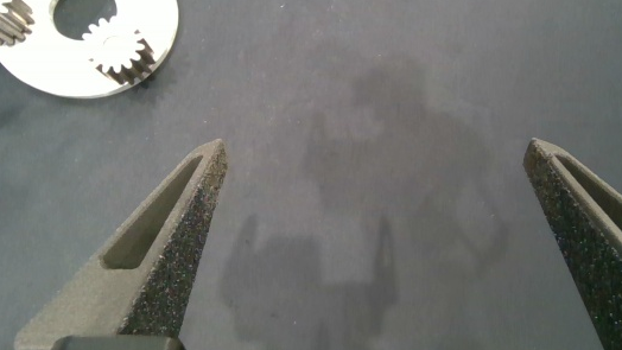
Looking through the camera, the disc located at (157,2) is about 315 mm away.
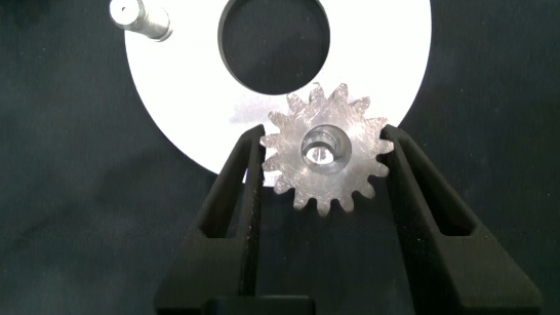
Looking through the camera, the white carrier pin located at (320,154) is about 109 mm away.
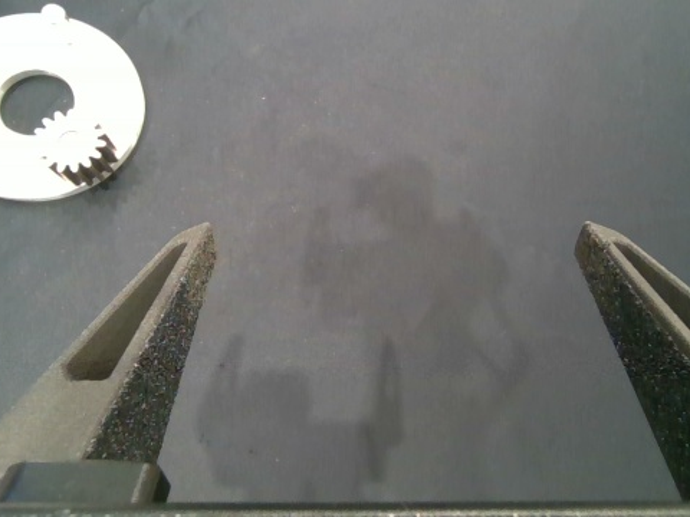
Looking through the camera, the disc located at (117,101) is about 328 mm away.
